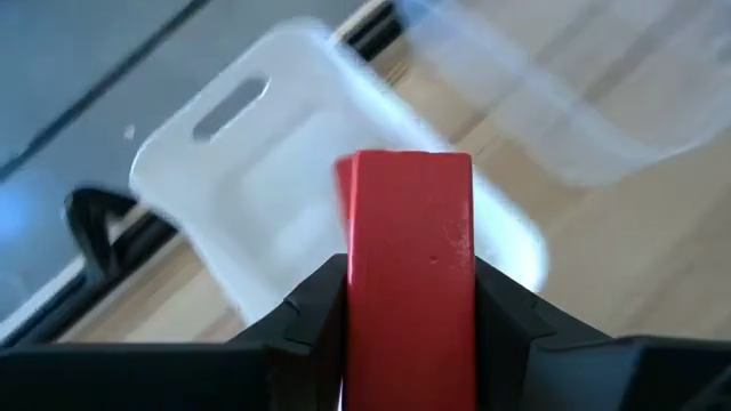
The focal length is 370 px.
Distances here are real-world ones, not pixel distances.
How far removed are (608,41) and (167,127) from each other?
0.293m

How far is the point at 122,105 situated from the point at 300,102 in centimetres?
146.6

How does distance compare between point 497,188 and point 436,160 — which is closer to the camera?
point 436,160

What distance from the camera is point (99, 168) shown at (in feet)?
4.422

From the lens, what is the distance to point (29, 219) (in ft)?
4.466

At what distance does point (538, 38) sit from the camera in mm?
264

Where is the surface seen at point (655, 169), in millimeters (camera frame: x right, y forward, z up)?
(179, 229, 25)

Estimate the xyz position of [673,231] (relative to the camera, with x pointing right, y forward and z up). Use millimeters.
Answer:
(183, 219, -13)

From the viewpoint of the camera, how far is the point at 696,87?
0.235m

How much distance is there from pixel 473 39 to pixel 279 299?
23.5 centimetres

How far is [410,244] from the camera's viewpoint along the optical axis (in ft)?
0.271

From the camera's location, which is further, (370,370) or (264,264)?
(264,264)

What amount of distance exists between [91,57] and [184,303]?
5.549 ft

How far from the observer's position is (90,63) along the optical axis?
1469 mm

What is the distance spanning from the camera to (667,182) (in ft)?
0.739

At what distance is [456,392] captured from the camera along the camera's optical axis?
7.6 cm

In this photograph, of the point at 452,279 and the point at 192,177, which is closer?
the point at 452,279
